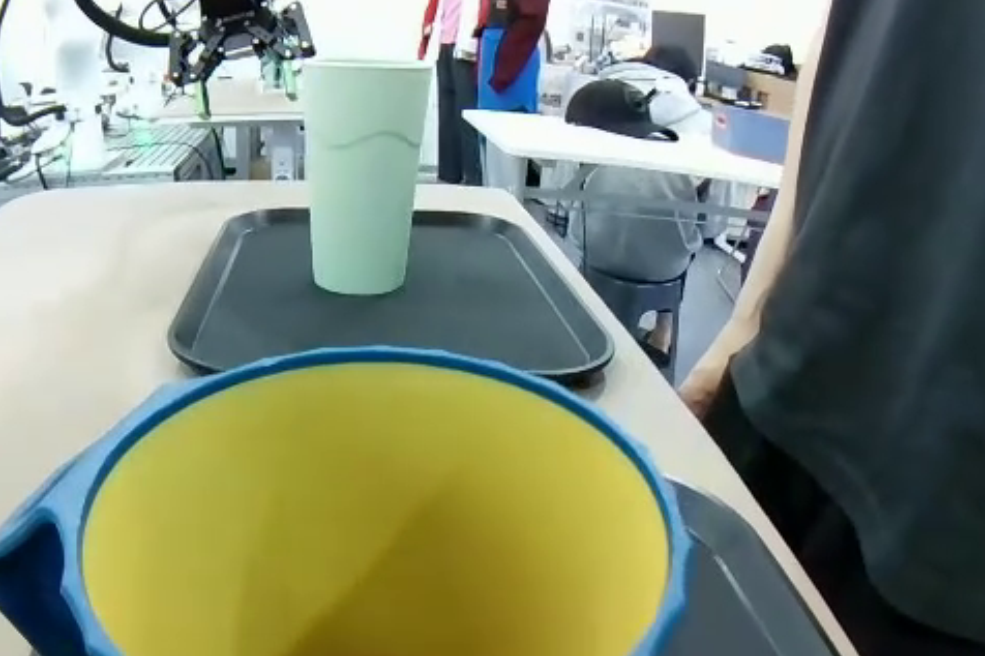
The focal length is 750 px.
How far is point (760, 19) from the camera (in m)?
3.589
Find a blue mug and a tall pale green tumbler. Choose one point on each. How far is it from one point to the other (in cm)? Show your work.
Blue mug: at (371, 590), depth ~ 14.1 cm
Tall pale green tumbler: at (365, 108), depth ~ 44.0 cm
Offset across the image ~ 23.8 cm
Depth offset = 44.0 - 14.1 = 29.9 cm
Distance = sqrt(offset across the image**2 + depth offset**2) = sqrt(23.8**2 + 29.9**2) = 38.2 cm
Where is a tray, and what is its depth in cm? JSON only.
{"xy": [485, 294], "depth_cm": 53.1}
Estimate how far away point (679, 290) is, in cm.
210.3
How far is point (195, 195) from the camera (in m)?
0.781
